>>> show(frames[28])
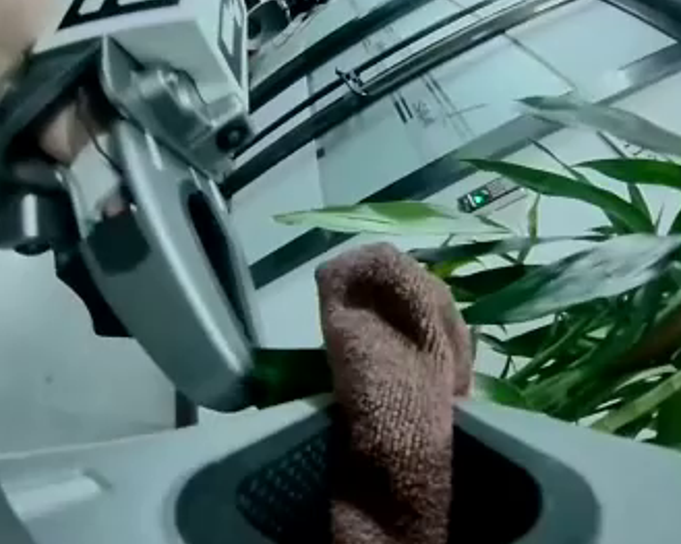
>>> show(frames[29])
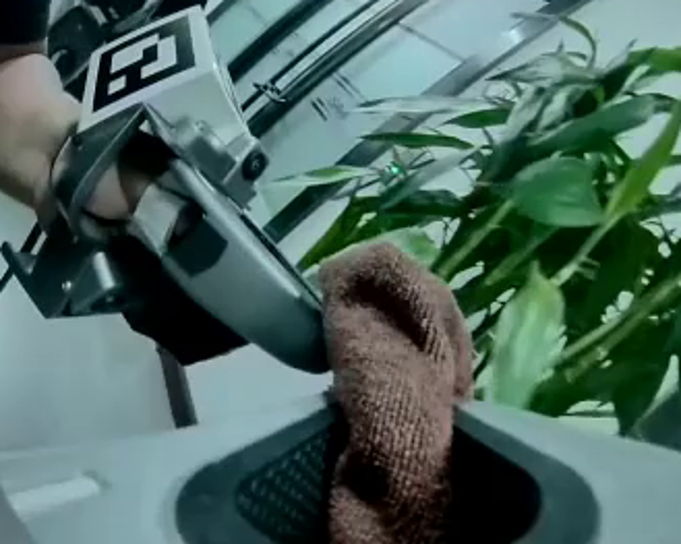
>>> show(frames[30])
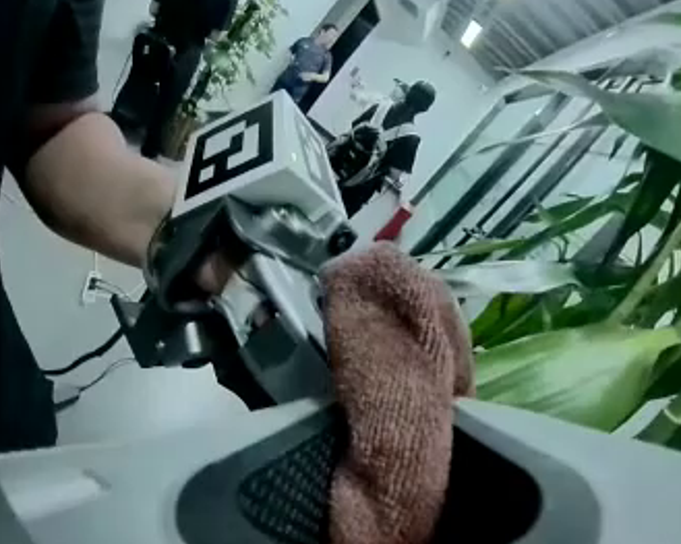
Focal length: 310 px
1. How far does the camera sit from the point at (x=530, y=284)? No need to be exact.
196 mm.
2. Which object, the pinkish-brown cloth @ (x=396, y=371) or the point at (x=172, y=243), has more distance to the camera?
The point at (x=172, y=243).
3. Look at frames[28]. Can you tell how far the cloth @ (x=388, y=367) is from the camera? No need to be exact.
81 mm.
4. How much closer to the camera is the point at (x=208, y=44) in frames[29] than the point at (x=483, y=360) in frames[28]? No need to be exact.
514 mm.
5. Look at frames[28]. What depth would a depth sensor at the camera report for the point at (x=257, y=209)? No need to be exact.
1587 mm.
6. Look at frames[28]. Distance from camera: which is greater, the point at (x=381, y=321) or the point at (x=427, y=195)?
The point at (x=427, y=195).
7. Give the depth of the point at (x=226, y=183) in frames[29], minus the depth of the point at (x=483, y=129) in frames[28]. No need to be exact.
-770 mm.
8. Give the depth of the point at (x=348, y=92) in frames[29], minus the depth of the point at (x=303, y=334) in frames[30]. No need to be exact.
1221 mm.
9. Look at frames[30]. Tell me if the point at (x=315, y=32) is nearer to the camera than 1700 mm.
No.
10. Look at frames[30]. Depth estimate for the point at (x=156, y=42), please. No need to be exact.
1226 mm.
